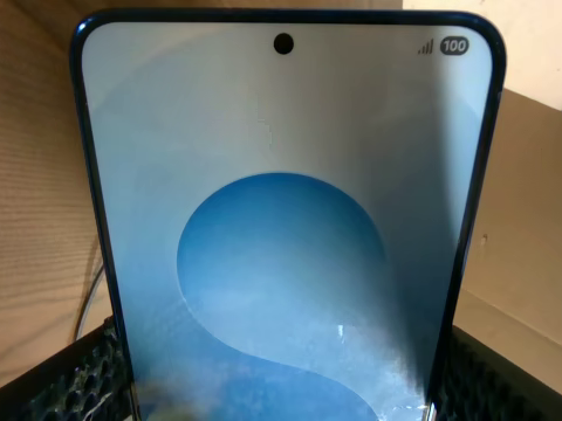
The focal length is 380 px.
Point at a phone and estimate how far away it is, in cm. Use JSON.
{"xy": [286, 124], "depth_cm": 6.8}
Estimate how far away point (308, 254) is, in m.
0.077
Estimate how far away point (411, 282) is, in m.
0.078
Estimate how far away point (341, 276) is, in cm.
7.9
